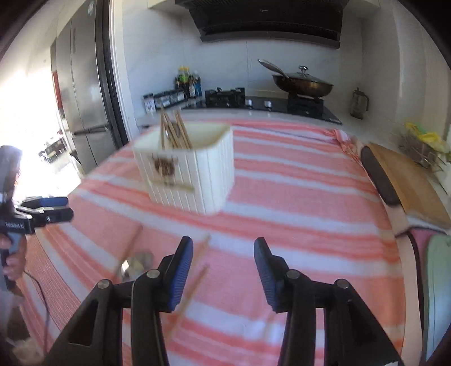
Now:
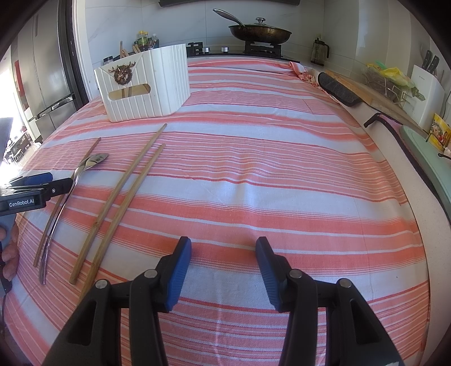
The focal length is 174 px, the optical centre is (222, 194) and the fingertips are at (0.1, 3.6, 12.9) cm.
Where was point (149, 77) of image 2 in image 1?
[194, 179]
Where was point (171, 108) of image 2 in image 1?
[215, 208]
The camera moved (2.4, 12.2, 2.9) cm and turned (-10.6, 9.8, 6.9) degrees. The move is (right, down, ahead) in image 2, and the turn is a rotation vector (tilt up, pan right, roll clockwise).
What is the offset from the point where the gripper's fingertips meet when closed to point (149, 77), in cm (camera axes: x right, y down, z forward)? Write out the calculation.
In image 1: (194, 179)
Lens distortion: too large to triangulate
Depth by eye ≈ 20.6 cm
Right of the camera ≈ -11.3 cm
Down from the camera ≈ -18.2 cm
Offset = (right, down, depth) - fingertips = (-11.3, -18.2, 20.6) - (0.1, 3.6, 12.9) = (-11.4, -21.8, 7.7) cm
Between the fingers? no
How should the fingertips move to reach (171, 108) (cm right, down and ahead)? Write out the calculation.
In image 1: (215, 208)
Lens distortion: too large to triangulate
Depth by eye ≈ 26.2 cm
Right of the camera ≈ -8.8 cm
Down from the camera ≈ -14.8 cm
Offset = (right, down, depth) - fingertips = (-8.8, -14.8, 26.2) - (0.1, 3.6, 12.9) = (-8.9, -18.4, 13.3) cm
Between the fingers? no
